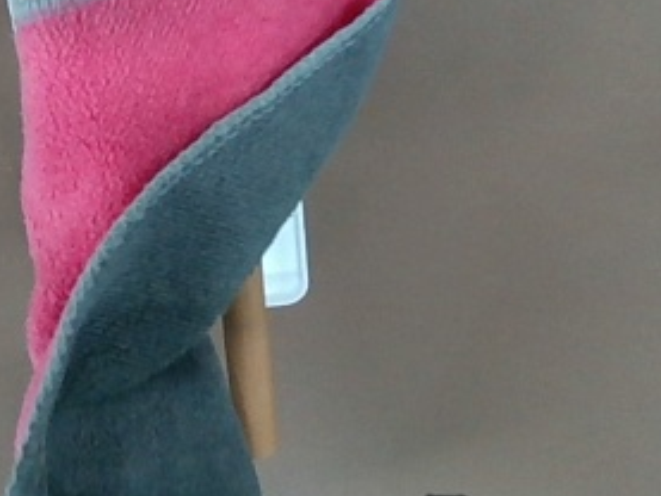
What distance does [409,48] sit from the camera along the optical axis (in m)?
0.375

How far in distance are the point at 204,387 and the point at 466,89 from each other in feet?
0.608

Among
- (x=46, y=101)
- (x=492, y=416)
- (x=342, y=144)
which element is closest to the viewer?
(x=46, y=101)

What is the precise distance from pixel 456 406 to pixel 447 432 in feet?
0.051

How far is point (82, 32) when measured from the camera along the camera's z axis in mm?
216

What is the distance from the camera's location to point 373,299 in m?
0.428

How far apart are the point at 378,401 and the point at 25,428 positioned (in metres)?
0.280

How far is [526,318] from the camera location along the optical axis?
0.447 metres

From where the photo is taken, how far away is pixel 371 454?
470mm

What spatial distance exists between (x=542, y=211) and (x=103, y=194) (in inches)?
9.57

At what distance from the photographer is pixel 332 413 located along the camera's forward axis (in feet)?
1.492

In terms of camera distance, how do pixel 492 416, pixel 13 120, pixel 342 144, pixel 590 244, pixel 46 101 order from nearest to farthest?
1. pixel 46 101
2. pixel 13 120
3. pixel 342 144
4. pixel 590 244
5. pixel 492 416

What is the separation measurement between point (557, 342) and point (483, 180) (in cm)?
9.5

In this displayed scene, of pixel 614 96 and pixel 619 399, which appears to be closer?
pixel 614 96

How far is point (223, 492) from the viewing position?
272 mm

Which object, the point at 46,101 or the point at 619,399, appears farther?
the point at 619,399

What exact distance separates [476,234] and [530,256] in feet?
0.095

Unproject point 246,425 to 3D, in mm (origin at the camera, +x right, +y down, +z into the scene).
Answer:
(-29, 59, 315)

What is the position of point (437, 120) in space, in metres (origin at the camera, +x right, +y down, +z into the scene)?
(0.044, -0.054, 0.392)

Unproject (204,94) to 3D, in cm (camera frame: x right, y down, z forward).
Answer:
(-3.2, -3.9, 23.2)

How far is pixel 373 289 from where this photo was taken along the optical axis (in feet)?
1.397

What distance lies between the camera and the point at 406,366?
44.9 centimetres

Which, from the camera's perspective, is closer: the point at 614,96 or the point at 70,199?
the point at 70,199
